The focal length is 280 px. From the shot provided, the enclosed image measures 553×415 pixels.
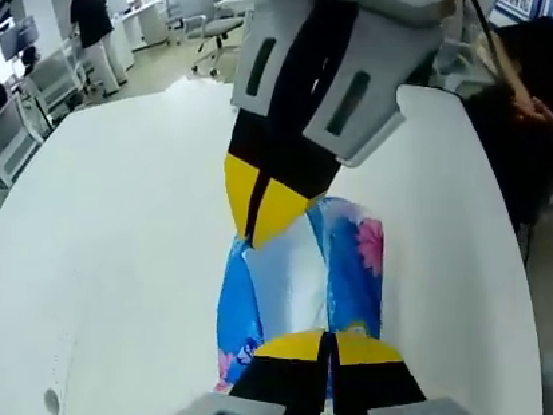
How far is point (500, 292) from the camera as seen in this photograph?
23.1 centimetres

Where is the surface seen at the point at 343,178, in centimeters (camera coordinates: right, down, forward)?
(9.0, -3.9, 37.2)

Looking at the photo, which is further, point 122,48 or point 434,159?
point 122,48

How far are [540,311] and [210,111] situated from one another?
139.8cm

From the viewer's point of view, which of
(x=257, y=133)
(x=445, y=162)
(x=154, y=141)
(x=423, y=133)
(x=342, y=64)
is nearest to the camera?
(x=342, y=64)

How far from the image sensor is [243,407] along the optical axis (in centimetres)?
5.6

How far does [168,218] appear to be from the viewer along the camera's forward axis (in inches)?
14.94

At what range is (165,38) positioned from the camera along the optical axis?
3333mm

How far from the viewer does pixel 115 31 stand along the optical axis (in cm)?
240.7

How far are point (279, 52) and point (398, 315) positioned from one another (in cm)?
25.6

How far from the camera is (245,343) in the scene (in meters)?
0.127

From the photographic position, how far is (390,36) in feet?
0.258

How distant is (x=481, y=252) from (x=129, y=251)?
0.457m

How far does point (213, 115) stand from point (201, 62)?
252.3 centimetres

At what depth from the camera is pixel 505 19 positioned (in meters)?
1.350

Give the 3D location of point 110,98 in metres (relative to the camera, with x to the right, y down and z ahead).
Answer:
(-1.931, -1.172, 2.613)

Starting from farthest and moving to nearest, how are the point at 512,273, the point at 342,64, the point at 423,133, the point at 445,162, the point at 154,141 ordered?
the point at 154,141 > the point at 423,133 > the point at 445,162 > the point at 512,273 > the point at 342,64

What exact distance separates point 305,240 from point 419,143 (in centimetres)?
34.2

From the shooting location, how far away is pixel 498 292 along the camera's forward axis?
0.232 meters

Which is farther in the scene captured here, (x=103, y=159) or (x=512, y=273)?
(x=103, y=159)

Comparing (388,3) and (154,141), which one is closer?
(388,3)

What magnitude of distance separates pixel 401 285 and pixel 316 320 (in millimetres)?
181

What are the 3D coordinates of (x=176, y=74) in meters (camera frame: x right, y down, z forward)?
(-1.085, -1.328, 2.544)
